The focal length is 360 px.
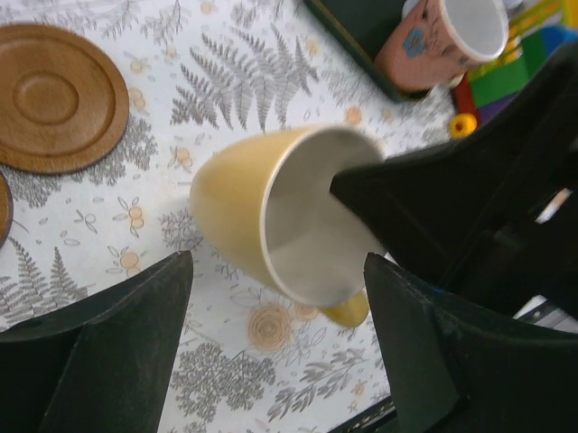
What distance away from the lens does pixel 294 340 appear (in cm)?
31.3

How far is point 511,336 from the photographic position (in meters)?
0.066

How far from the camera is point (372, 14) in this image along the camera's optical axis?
391 millimetres

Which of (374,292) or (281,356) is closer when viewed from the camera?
(374,292)

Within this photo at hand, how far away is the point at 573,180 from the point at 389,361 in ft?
0.245

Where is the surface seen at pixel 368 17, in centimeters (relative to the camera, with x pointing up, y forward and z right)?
(22.3, 38.8, 9.5)

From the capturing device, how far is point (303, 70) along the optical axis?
35.0cm

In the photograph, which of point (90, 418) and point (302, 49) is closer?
point (90, 418)

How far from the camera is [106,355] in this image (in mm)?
78

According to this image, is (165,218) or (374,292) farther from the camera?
(165,218)

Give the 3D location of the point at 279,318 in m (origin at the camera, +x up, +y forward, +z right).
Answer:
(-0.087, 0.309, -0.002)

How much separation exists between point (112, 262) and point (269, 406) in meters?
0.174

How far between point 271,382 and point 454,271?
0.733 ft

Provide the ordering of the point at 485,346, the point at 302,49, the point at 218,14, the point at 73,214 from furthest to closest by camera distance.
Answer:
1. the point at 302,49
2. the point at 218,14
3. the point at 73,214
4. the point at 485,346

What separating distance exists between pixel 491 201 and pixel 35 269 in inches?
10.76

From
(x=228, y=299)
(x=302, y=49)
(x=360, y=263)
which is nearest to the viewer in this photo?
(x=360, y=263)

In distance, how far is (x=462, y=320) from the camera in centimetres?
7.9

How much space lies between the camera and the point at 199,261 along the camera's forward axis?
0.287 m

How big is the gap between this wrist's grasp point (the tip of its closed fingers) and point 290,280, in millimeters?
28

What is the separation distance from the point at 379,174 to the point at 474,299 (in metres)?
0.065

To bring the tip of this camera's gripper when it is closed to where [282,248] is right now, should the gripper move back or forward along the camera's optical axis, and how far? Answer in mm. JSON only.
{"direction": "forward", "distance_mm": 56}

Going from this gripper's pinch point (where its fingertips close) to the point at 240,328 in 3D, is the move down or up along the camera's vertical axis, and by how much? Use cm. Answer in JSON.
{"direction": "down", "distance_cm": 7.3}

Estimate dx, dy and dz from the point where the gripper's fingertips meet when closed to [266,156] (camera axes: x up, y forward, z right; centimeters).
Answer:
(4.4, -0.6, -0.5)

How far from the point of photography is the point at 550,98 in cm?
9.3

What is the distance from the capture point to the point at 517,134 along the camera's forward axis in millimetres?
102

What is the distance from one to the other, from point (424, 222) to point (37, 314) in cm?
25.3

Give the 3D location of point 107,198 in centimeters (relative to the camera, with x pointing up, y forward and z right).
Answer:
(1.6, 26.5, -13.2)
